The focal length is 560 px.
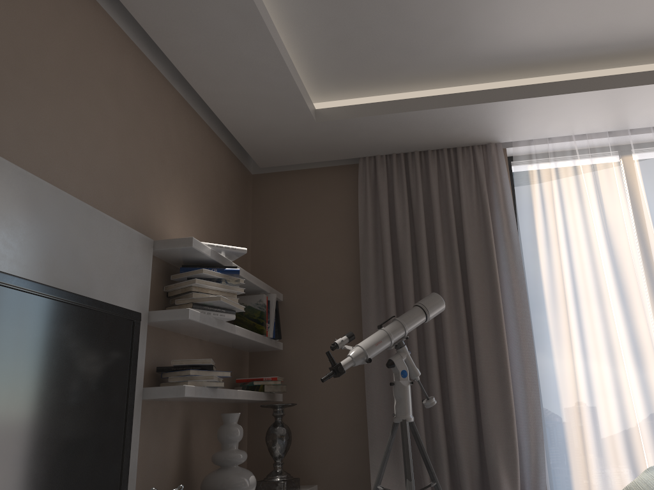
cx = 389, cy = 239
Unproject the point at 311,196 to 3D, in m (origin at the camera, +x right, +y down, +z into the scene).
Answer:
(-0.55, -0.31, 3.99)

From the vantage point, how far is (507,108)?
3397 millimetres

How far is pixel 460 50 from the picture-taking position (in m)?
3.12

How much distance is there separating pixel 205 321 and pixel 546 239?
2.16 metres

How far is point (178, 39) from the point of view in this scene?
103 inches

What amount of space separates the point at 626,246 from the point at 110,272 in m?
2.88

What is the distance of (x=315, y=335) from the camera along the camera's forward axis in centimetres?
370

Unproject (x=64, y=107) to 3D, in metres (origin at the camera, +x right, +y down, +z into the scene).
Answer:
(-1.21, -0.49, 2.10)

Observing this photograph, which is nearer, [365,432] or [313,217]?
[365,432]

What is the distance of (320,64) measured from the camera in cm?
317

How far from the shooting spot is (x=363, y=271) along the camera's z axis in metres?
3.69

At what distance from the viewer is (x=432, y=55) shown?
124 inches

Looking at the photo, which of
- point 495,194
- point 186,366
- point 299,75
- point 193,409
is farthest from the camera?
point 495,194

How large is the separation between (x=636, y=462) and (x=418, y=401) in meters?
1.27

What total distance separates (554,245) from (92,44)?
2.73 metres

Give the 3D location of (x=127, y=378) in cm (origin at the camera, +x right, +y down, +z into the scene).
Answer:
(-94, 50, 203)

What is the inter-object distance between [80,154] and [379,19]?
1539mm

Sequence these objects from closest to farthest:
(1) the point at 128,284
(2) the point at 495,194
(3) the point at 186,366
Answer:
(1) the point at 128,284 → (3) the point at 186,366 → (2) the point at 495,194

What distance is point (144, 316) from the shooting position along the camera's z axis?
243cm

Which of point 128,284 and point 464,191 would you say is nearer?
point 128,284

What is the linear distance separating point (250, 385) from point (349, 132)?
1.66 meters

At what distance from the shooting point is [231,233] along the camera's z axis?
11.8 ft

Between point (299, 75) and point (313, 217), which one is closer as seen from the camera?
point (299, 75)
